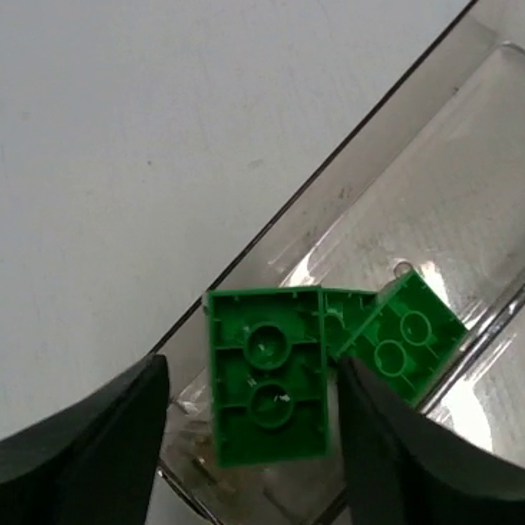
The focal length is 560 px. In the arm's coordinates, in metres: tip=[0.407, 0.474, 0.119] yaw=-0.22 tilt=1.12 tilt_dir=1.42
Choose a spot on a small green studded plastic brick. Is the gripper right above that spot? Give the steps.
Small green studded plastic brick: at (264, 330)
Spot straight below the gripper: (259, 374)
Error right in the picture ~ 0.001 m
Error up in the picture ~ 0.014 m
Picture right, in the arm's axes = (cos(yaw), sin(yaw)) = (cos(-0.22), sin(-0.22)) = (0.976, -0.218)
Picture up, in the arm's axes = (-sin(yaw), cos(yaw)) = (0.218, 0.976)
Move = error right * picture right + error up * picture up = 0.001 * (0.976, -0.218) + 0.014 * (0.218, 0.976) = (0.004, 0.013) m
Target = tip + move = (0.407, 0.474) + (0.004, 0.013) = (0.411, 0.487) m
Length of the move = sqrt(0.004**2 + 0.013**2) = 0.014 m
Lined up (within 0.02 m)? 0.014 < 0.02, so yes
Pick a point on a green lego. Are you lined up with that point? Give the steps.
Green lego: at (347, 309)
Spot straight below the gripper: (259, 374)
Error right in the picture ~ 0.026 m
Error up in the picture ~ 0.031 m
Picture right, in the arm's axes = (cos(yaw), sin(yaw)) = (cos(-0.22), sin(-0.22)) = (0.976, -0.218)
Picture up, in the arm's axes = (-sin(yaw), cos(yaw)) = (0.218, 0.976)
Move = error right * picture right + error up * picture up = 0.026 * (0.976, -0.218) + 0.031 * (0.218, 0.976) = (0.032, 0.025) m
Target = tip + move = (0.407, 0.474) + (0.032, 0.025) = (0.439, 0.499) m
Length of the move = sqrt(0.032**2 + 0.025**2) = 0.041 m
Lined up (within 0.02 m)? 0.041 >= 0.02, so no
